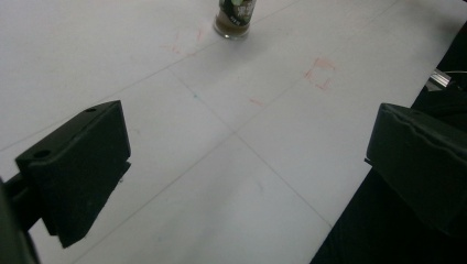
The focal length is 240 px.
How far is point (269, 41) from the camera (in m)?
0.280
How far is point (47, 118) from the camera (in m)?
0.180
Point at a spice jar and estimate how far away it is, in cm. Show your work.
Position in the image: (236, 12)
Edges: (218, 14), (249, 21)
Size in pixels = √((249 − 218)² + (21 − 14)²) = 32 px
Actual size ≈ 3.4 cm
Distance from the camera = focal length × actual size ÷ size in pixels = 240 × 3.4 ÷ 32 = 25.5 cm
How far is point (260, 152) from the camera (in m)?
0.204
